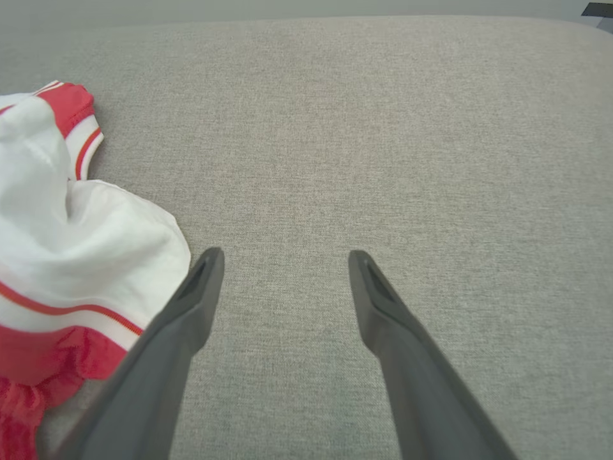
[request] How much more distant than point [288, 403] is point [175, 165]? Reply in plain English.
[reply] The distance from the camera to point [175, 165] exceeds that to point [288, 403] by 6 centimeters.
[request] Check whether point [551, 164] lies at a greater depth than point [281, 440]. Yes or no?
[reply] Yes.
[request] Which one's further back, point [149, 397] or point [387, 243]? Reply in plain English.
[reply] Of point [149, 397] and point [387, 243], the one sitting further away is point [387, 243].
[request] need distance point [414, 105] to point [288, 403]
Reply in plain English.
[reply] Measured point to point, point [414, 105] and point [288, 403] are 22 centimeters apart.
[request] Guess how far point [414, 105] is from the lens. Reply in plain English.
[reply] The camera sees point [414, 105] at a depth of 25 centimeters.
